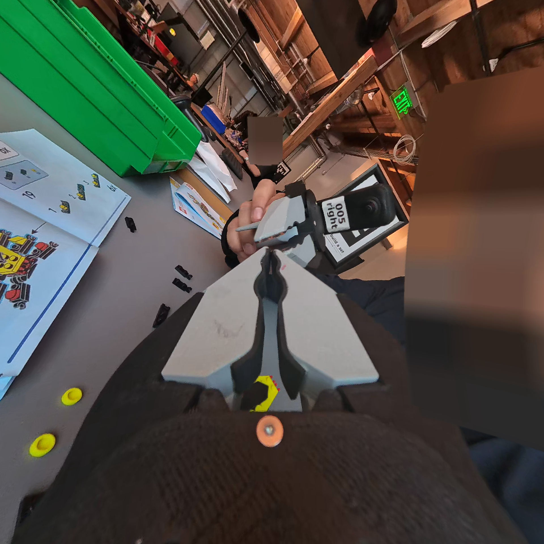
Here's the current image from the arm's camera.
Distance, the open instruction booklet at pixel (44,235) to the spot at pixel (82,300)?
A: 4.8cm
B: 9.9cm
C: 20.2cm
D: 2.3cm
A
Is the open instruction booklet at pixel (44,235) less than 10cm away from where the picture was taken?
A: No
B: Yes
A
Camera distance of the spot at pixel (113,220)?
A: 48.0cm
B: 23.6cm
B
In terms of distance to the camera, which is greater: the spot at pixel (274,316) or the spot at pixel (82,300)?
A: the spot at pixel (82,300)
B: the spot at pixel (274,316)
B
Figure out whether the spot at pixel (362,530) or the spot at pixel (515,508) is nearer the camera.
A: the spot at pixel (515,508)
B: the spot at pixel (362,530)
B
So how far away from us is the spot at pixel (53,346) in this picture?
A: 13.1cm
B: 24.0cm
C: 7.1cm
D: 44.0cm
A
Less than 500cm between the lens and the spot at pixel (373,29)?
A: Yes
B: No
A
